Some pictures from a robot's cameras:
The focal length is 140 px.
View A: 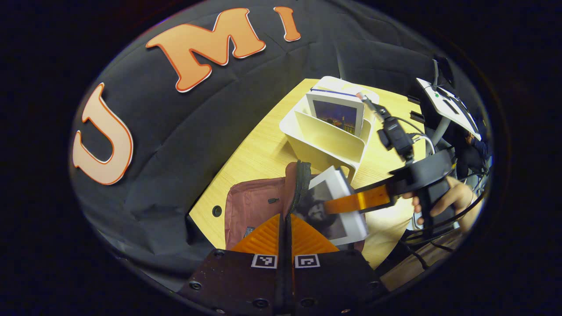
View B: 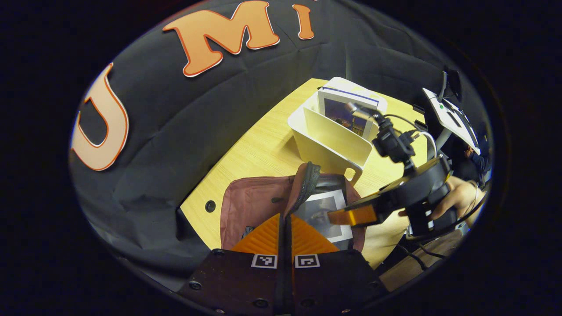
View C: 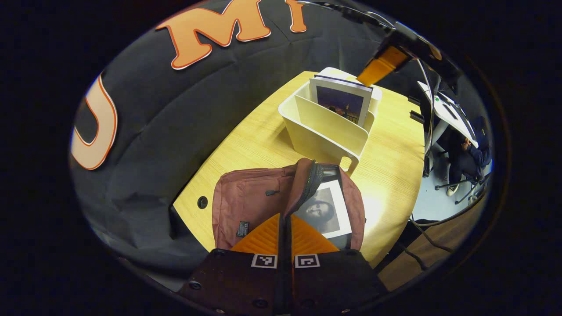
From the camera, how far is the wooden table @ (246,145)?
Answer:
Roughly 499 millimeters.
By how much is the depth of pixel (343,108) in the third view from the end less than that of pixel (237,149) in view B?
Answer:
245 millimeters.
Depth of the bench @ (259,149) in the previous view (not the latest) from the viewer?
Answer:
Roughly 528 millimeters.
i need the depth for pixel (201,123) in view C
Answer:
Roughly 385 millimeters.
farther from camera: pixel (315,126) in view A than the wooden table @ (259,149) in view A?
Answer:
No.
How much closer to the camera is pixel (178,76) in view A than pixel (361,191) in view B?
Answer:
135 millimeters.
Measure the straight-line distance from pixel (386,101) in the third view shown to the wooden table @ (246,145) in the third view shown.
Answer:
Roughly 683 millimeters.
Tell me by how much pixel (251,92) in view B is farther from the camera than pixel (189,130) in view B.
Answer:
Roughly 116 millimeters.
